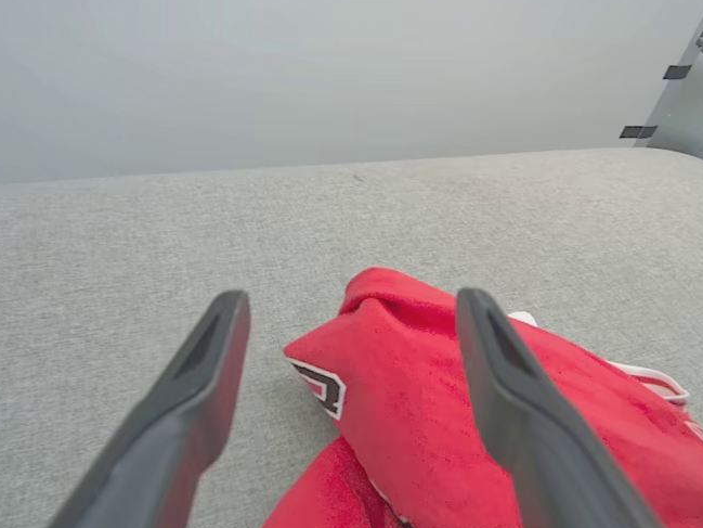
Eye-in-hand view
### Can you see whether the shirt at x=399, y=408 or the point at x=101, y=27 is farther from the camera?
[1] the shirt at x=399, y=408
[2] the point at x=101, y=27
[2]

